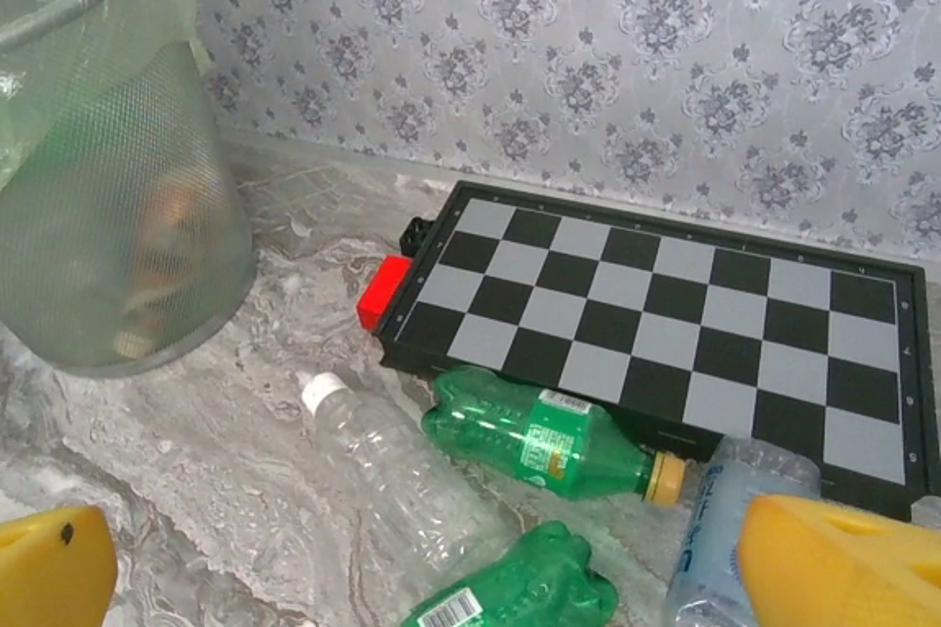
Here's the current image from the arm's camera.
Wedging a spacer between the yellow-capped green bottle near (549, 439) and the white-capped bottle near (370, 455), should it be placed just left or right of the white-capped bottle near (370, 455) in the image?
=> right
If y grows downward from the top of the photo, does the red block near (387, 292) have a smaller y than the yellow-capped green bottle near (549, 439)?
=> yes
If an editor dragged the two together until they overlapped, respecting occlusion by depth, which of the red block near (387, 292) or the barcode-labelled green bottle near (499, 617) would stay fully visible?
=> the barcode-labelled green bottle
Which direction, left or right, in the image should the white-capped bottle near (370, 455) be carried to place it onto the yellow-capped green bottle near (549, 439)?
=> right
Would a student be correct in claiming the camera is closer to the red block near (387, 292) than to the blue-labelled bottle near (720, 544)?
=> no
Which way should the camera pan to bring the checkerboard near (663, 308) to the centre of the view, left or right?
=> right
